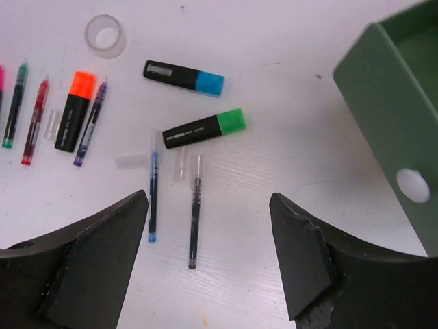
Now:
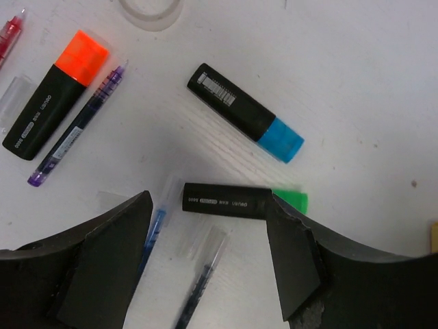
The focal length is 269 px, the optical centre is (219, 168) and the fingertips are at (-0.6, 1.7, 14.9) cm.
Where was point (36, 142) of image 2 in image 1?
[72, 140]
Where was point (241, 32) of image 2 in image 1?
[164, 35]
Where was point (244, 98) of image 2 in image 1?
[177, 68]
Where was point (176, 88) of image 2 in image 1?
[138, 81]
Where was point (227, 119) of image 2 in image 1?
[174, 86]
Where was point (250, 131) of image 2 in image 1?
[188, 85]
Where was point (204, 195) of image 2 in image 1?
[175, 132]
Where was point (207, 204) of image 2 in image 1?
[179, 137]
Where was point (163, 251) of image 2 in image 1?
[166, 181]
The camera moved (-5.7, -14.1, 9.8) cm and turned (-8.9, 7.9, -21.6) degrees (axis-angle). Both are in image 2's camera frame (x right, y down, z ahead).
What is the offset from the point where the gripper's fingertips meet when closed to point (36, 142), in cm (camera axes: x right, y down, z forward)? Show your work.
Match in image 1: (72, 140)
Lens distortion: small
Without the rotation = (72, 140) rotated by (8.9, -7.9, 21.6) degrees = (45, 25)
Disparity in y = 25 - 142 = -117 px
Pixels from centre = 25 - 168 = -143 px
Depth = (focal length · move down - pixels from centre · move ahead) / disparity = (269 · (-14.1) - (-143) · 9.8) / (-117) = (-3792.9 - (-1401.4)) / (-117) = -2391.5 / (-117) = 20.4 cm
Right of the camera ≈ -14.1 cm
Down from the camera ≈ -2.0 cm
From the fingertips = (right, down, depth) - fingertips = (-14.1, -2.0, 20.4) - (-0.6, 1.7, 14.9) = (-13.5, -3.7, 5.5) cm
Between the fingers? no
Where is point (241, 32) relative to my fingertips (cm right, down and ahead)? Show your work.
Match in image 1: (164, 35)
Lens distortion: small
Without the rotation = (164, 35) rotated by (8.9, -7.9, 21.6) degrees = (186, -46)
Disparity in y = -46 - 32 = -78 px
Pixels from centre = -46 - 168 = -214 px
Depth = (focal length · move down - pixels from centre · move ahead) / disparity = (269 · (-14.1) - (-214) · 9.8) / (-78) = (-3792.9 - (-2097.2)) / (-78) = -1695.7 / (-78) = 21.7 cm
Right of the camera = (x - centre x) · depth / focal length = (241 - 219) · 21.7 / 269 = 1.8 cm
Down from the camera = (y - centre y) · depth / focal length = (32 - 168) · 21.7 / 269 = -11.0 cm
From the fingertips = (right, down, depth) - fingertips = (1.8, -11.0, 21.7) - (-0.6, 1.7, 14.9) = (2.4, -12.7, 6.8) cm
Between the fingers? no
